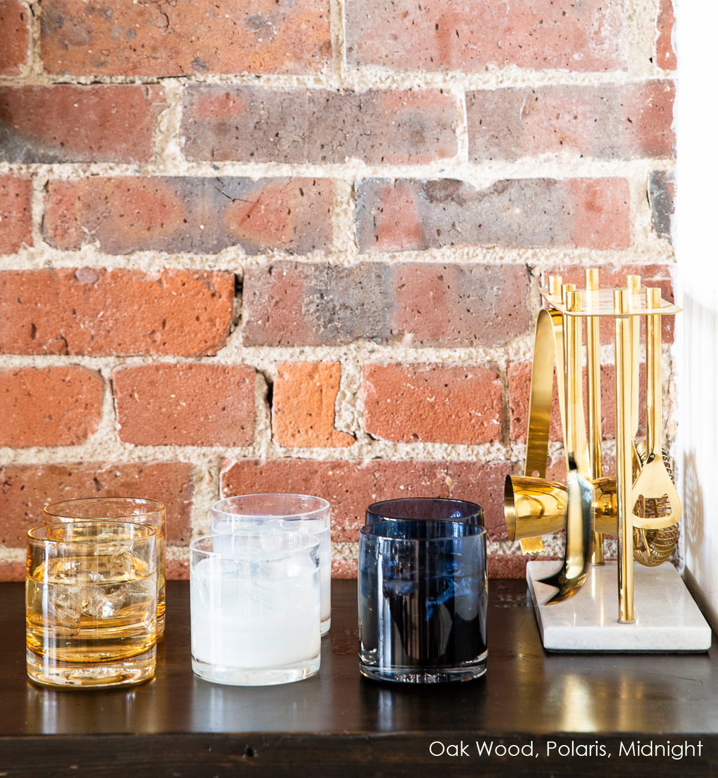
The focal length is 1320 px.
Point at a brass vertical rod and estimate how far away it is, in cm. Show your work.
Location: (624, 450)
Edge pixels: (622, 289), (627, 621)
Size in pixels = sqrt((627 - 622)**2 + (621 - 289)**2) = 332 px
Physical size ~ 21.4 cm
Distance = focal length * physical size / size in pixels = 1320 * 21.4 / 332 = 85.1 cm
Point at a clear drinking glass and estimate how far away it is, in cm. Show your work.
Location: (91, 604)
Edge pixels: (86, 687), (94, 522)
Size in pixels = sqrt((94 - 86)**2 + (687 - 522)**2) = 165 px
Physical size ~ 10.3 cm
Distance = focal length * physical size / size in pixels = 1320 * 10.3 / 165 = 82.4 cm
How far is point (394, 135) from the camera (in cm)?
101.7
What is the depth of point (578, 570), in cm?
86.8
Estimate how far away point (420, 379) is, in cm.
102.9
